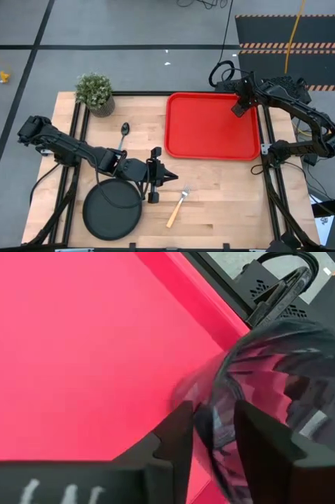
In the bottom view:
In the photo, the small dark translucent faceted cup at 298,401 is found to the right of the gripper.
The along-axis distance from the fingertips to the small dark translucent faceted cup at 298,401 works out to 0.8 in.
